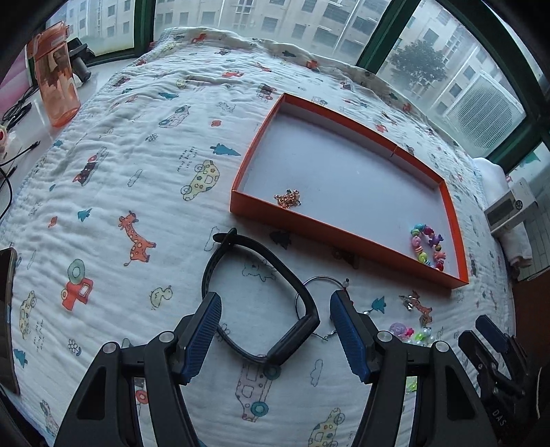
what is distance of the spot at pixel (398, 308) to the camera 17.8 cm.
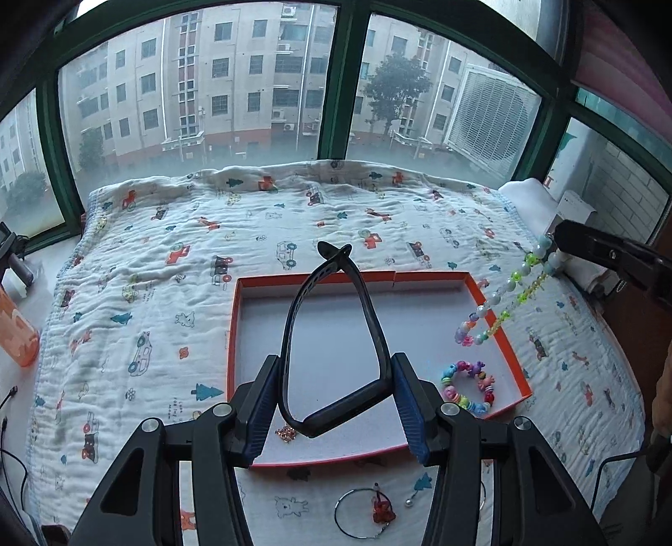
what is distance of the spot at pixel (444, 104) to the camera 43.1 cm.
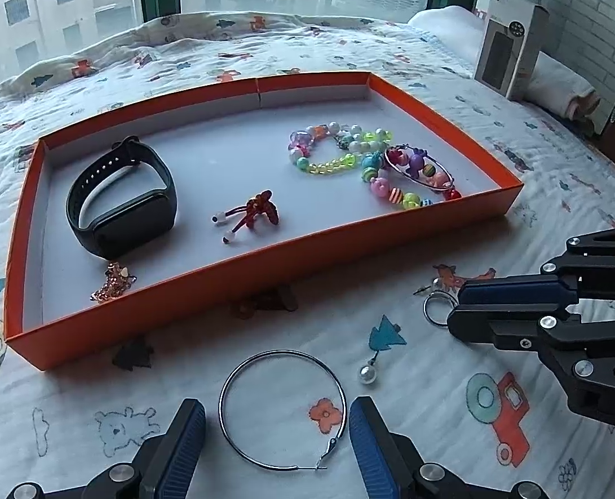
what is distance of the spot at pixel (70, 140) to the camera 21.8 cm.
